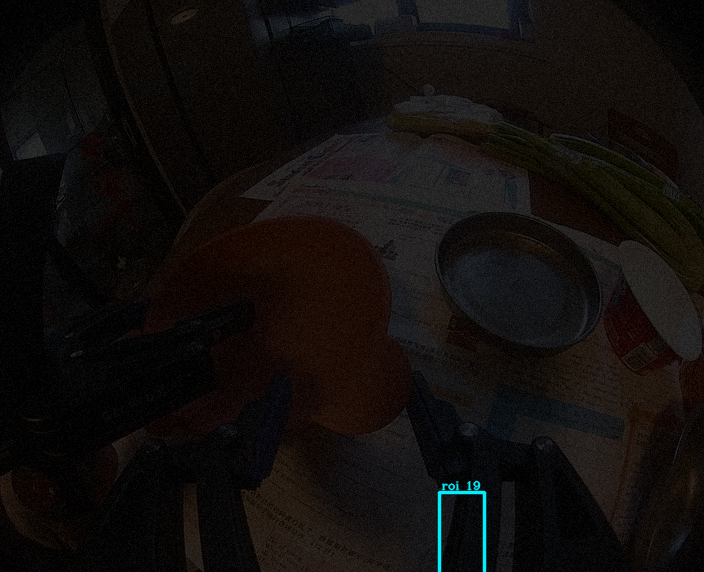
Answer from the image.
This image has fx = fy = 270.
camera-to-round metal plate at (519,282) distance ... 178 mm.
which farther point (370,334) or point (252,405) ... Point (370,334).
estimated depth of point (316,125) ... 828 mm.
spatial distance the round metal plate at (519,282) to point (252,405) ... 197 mm.
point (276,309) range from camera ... 170 mm.
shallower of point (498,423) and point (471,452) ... Point (471,452).
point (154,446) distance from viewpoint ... 60 mm.
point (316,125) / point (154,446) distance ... 1053 mm.
